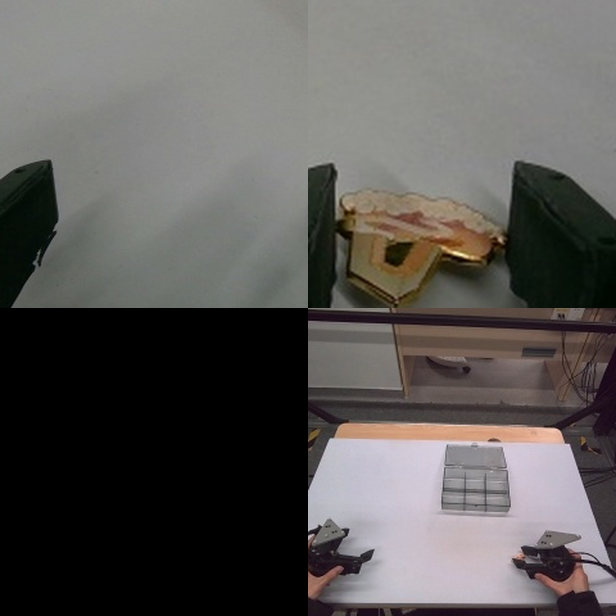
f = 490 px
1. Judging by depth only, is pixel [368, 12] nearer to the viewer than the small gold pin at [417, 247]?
No.
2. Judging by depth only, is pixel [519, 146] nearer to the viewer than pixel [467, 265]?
No.
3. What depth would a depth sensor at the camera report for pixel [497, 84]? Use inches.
5.4 in.
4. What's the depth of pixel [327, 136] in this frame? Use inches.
5.0 in.
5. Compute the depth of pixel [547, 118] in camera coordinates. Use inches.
5.3 in.
